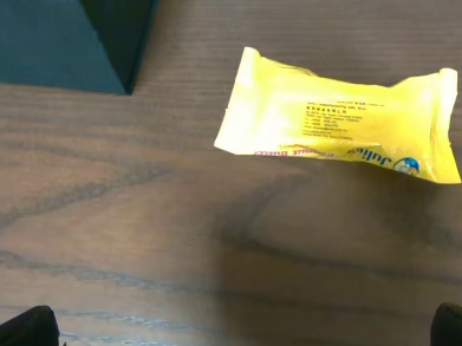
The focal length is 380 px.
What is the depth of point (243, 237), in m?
0.205
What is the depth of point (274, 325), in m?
0.190
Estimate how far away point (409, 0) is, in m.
0.257
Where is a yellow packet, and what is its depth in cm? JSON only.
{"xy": [304, 115], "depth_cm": 20.4}
